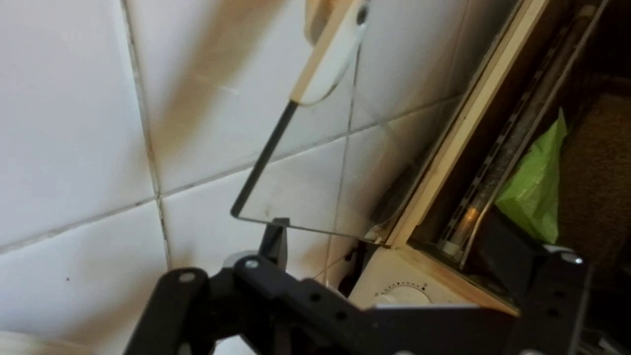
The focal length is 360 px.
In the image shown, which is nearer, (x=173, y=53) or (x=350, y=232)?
(x=173, y=53)

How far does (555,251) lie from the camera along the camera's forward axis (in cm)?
12.1

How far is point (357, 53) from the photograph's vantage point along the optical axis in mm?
184

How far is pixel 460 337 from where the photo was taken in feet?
0.280

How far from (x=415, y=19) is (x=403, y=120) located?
65 millimetres

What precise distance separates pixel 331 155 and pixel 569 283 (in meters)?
0.132

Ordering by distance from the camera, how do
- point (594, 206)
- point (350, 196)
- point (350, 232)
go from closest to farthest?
point (350, 196) < point (350, 232) < point (594, 206)

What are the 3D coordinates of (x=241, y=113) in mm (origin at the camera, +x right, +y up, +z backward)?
(-32, 27, -149)

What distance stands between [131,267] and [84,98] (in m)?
0.070

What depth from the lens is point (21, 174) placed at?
104mm

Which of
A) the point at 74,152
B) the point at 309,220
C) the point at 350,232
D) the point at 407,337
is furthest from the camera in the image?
the point at 350,232

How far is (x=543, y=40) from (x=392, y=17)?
19.0 cm

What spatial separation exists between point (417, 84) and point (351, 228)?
109 mm

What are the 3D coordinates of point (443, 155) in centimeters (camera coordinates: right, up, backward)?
(8.8, 1.7, -25.6)

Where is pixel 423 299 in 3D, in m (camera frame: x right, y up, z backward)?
(0.067, -0.077, -0.232)

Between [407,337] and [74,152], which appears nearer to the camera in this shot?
[407,337]

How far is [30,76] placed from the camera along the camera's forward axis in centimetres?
9.6

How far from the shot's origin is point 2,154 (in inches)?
3.89

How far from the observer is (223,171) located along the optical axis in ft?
0.512

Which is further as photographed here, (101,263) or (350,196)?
(350,196)

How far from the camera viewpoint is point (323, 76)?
4.79 inches

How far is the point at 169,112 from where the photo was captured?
0.127m

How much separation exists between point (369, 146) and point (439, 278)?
98 millimetres
